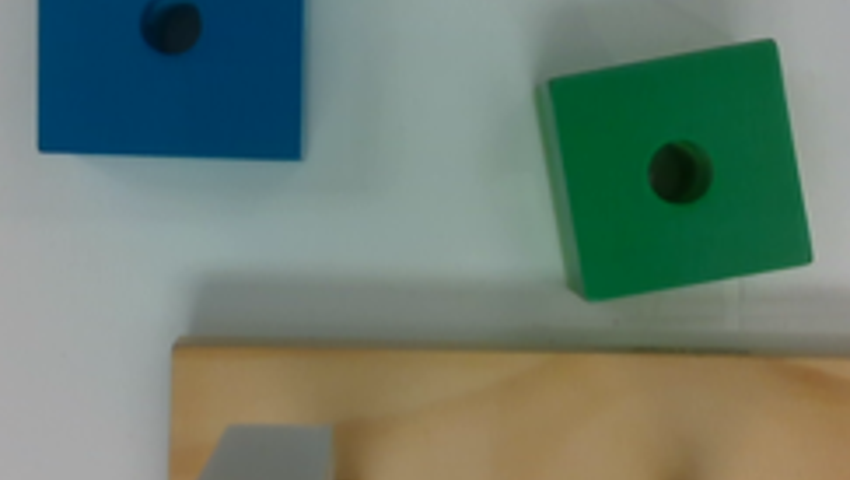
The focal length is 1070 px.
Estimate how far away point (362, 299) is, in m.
0.308
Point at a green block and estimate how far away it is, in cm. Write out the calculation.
Pixel: (676, 169)
Edges: (654, 66), (694, 283)
Size in the image = √((694 − 654)² + (283 − 66)²) = 221 px
Physical size ≈ 5.7 cm
Distance = focal length × physical size / size in the image = 1070 × 5.7 / 221 = 27.6 cm
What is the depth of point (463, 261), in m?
0.308
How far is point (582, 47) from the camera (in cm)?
30.6
